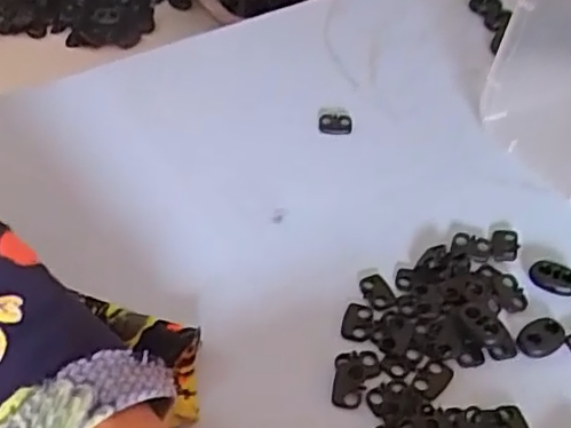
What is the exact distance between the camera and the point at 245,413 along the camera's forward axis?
10.87 inches

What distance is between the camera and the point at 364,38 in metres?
0.458

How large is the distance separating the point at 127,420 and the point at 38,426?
0.091 feet

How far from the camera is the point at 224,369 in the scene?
11.50 inches

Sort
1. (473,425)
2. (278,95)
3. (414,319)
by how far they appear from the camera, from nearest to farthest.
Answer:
1. (473,425)
2. (414,319)
3. (278,95)

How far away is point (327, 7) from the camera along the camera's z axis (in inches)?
19.07

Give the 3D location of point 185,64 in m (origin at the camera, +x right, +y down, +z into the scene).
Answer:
(-0.058, -0.088, 0.414)

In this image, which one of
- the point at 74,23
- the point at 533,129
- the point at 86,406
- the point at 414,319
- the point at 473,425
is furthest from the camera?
the point at 74,23

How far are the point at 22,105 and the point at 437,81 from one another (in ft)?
0.807

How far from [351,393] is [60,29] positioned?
44.7 centimetres

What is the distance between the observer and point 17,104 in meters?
0.400

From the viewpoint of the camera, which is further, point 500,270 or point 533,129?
point 533,129

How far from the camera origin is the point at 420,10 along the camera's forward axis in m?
0.464

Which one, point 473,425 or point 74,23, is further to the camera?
point 74,23

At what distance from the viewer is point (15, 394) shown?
229mm

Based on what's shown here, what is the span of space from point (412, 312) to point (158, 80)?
7.96 inches

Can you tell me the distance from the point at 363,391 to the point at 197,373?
0.221ft

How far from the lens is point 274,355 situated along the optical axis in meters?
0.296

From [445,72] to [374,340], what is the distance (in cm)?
20.9

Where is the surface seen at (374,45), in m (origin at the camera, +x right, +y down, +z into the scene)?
(0.058, -0.109, 0.455)

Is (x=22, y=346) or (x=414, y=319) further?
(x=414, y=319)

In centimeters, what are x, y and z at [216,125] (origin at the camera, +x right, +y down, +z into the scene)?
(-3.7, -4.8, 38.0)

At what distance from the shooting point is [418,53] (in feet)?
1.459
